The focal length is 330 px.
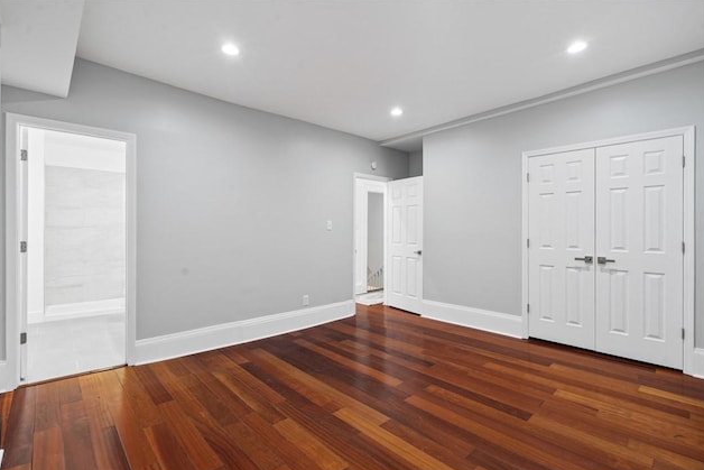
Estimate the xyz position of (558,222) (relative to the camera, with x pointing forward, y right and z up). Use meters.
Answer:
(3.70, 2.31, 0.14)

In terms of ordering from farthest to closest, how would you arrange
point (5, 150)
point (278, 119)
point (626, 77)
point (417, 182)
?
point (417, 182) > point (278, 119) > point (626, 77) > point (5, 150)

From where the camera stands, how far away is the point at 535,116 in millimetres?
3863

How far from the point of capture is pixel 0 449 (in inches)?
76.1

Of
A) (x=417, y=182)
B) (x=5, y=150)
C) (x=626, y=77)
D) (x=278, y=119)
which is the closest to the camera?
(x=5, y=150)

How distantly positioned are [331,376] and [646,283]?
3.11 m

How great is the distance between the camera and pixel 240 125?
3.89 meters

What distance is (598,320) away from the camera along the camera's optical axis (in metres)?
3.44

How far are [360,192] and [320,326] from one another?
3137 millimetres

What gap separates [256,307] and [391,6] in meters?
3.31

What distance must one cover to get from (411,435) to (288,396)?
1009mm

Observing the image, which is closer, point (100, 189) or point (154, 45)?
point (154, 45)

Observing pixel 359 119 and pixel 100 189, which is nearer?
pixel 359 119

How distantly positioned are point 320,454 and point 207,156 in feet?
10.1

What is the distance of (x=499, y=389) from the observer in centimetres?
268

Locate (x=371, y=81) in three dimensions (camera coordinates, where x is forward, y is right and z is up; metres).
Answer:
(3.31, 0.20, 1.54)

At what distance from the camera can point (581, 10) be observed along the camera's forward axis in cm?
227

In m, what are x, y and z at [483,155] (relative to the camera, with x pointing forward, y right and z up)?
(4.31, 1.72, 1.04)

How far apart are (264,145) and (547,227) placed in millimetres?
3495

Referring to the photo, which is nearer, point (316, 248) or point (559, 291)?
point (559, 291)

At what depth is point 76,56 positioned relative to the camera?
281 centimetres

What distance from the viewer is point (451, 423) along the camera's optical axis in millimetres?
2215

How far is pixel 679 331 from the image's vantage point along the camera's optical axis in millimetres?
2982
